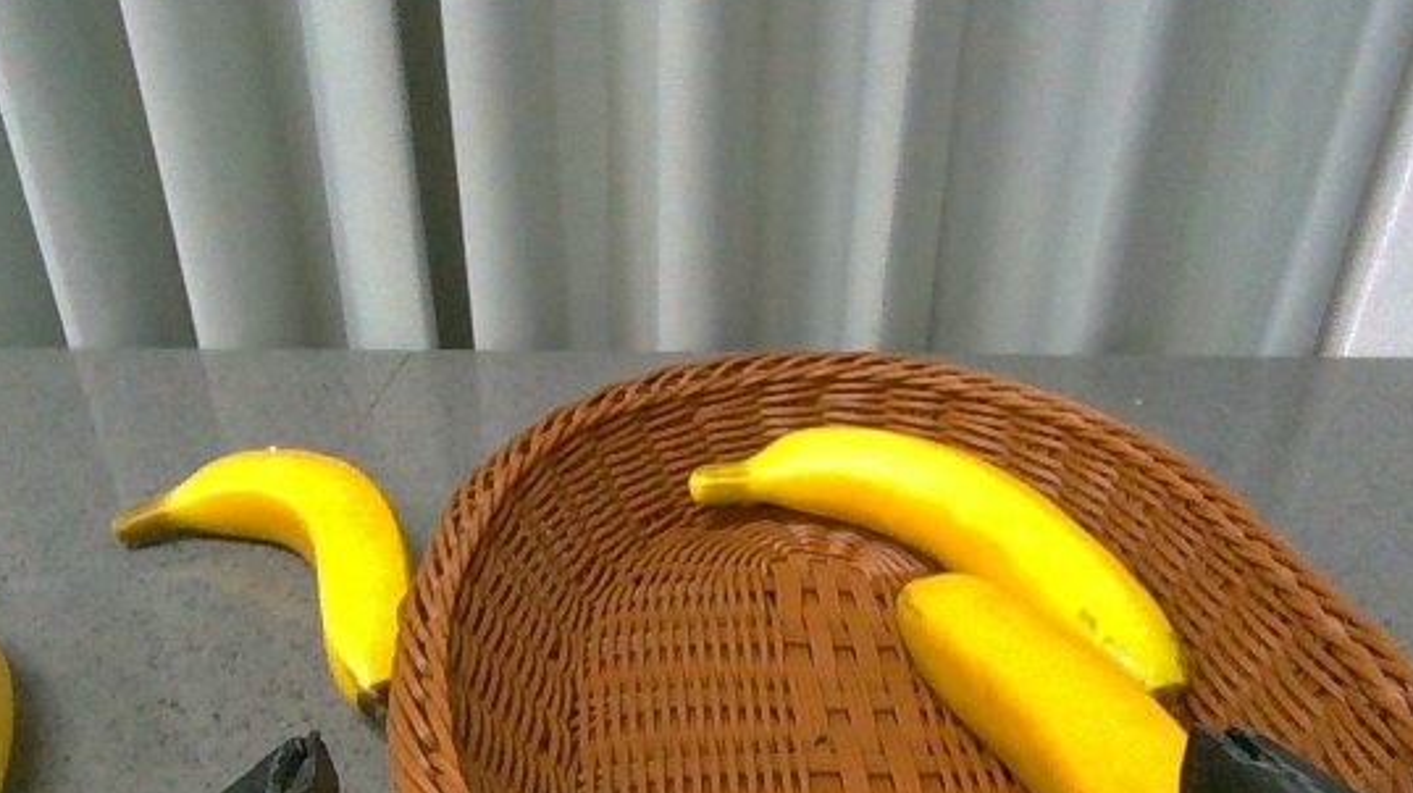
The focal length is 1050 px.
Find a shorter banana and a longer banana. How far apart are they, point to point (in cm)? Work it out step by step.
Shorter banana: at (292, 497), depth ≈ 40.9 cm
Longer banana: at (936, 497), depth ≈ 38.2 cm
Offset across the image ≈ 24.4 cm
Depth offset = 40.9 - 38.2 = 2.7 cm
Straight-line distance = √(offset across the image² + depth offset²) = √(24.4² + 2.7²) = 24.5 cm
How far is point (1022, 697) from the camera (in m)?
0.288
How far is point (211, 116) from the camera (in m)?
0.589
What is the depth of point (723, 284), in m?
0.640
